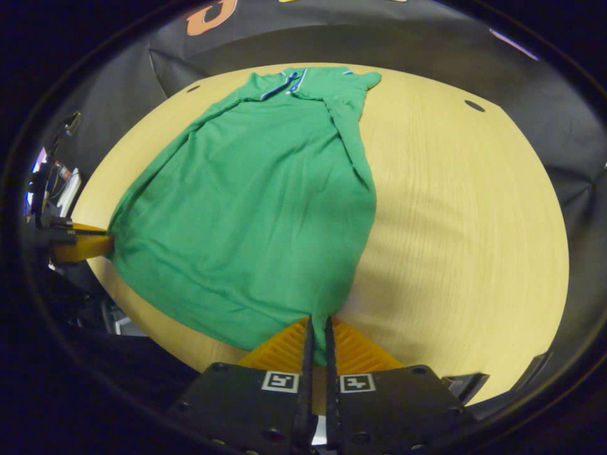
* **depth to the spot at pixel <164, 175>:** 0.226 meters
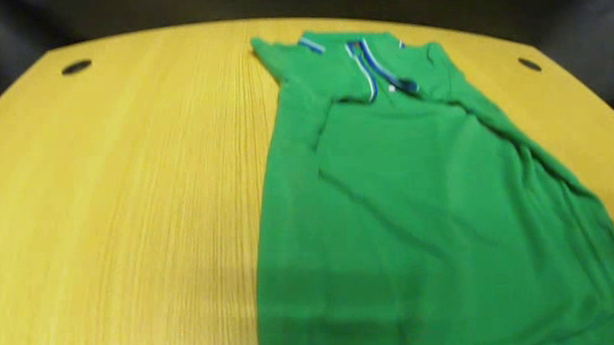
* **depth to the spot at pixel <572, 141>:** 0.318 meters
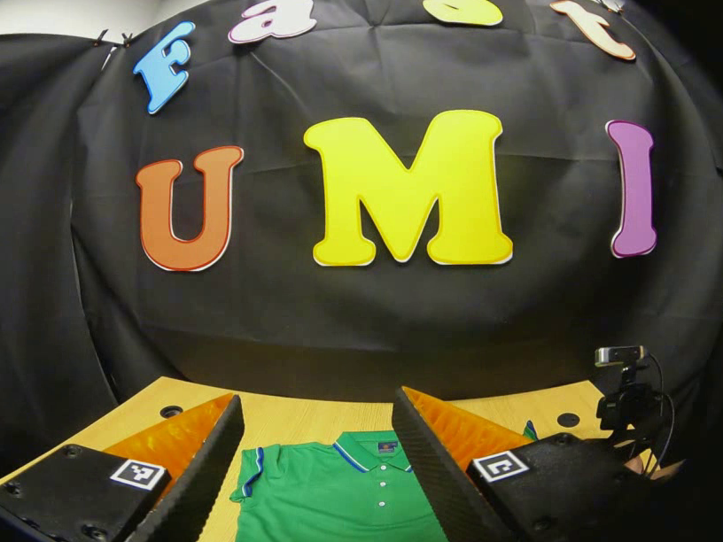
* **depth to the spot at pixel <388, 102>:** 0.368 meters
